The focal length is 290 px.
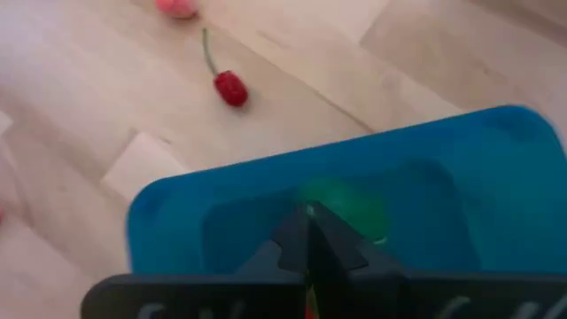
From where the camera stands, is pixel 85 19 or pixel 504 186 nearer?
pixel 504 186

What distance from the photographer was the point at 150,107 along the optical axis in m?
0.20

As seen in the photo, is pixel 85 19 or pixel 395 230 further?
pixel 85 19

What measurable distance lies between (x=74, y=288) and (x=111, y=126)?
4.22 inches

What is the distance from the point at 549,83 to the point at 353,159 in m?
0.15

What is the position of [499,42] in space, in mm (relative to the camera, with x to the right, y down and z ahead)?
(154, -83, 200)

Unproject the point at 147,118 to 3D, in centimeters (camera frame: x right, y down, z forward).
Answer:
(-9.3, -2.9, 19.8)

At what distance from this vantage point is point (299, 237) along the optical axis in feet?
0.24

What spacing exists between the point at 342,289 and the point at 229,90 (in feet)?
0.49

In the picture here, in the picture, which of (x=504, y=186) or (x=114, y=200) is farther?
(x=114, y=200)

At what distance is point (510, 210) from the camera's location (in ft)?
0.54

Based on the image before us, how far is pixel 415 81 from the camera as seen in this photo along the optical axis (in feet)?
0.65

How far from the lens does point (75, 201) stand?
190mm

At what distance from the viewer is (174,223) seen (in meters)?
0.16

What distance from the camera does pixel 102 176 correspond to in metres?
0.19

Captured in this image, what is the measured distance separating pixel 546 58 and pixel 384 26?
11.3cm

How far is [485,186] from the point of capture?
0.17m
